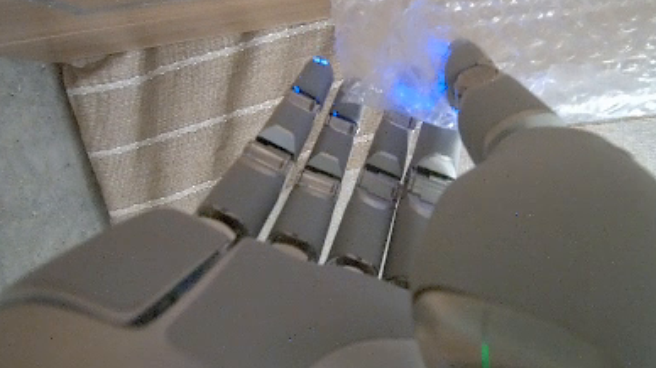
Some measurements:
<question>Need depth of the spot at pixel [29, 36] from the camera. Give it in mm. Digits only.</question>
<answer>553</answer>
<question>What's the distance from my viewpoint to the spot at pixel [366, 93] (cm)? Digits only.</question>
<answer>13.4</answer>
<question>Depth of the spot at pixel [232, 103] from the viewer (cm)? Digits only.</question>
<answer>75.4</answer>
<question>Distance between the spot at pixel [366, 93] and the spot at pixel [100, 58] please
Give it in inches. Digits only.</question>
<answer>29.9</answer>
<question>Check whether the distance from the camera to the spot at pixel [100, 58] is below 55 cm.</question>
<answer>nope</answer>
